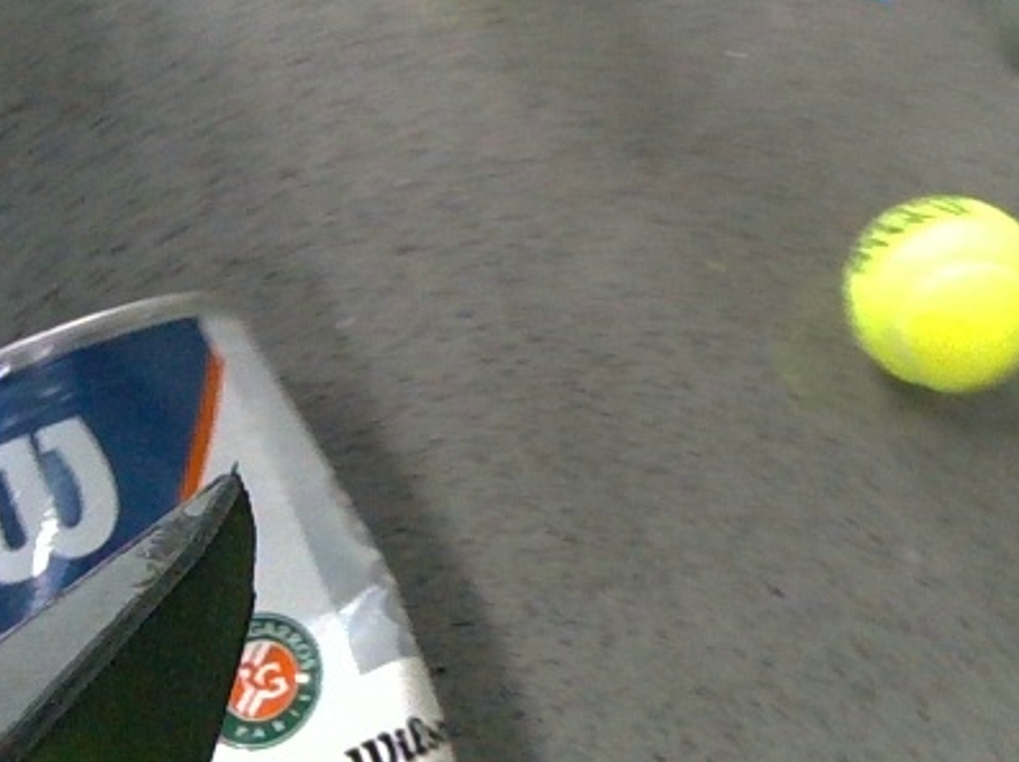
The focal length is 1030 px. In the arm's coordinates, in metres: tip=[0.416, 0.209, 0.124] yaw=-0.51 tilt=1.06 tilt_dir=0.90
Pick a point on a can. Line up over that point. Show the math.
Can: at (83, 429)
Spot straight below the gripper: (412, 707)
Offset right in the image ≈ -0.082 m
Offset up in the image ≈ 0.053 m
Image right, in the arm's axes = (cos(yaw), sin(yaw)) = (cos(-0.51), sin(-0.51)) = (0.873, -0.488)
Image up, in the arm's axes = (-sin(yaw), cos(yaw)) = (0.488, 0.873)
Move = offset right × image right + offset up × image up = -0.082 × (0.873, -0.488) + 0.053 × (0.488, 0.873) = (-0.046, 0.086) m
Target = tip + move = (0.416, 0.209) + (-0.046, 0.086) = (0.370, 0.295) m
Distance to move = √((-0.046)² + 0.086²) = 0.098 m
Lined up to begin with (within 0.02 m)? 0.098 ≥ 0.02, so no
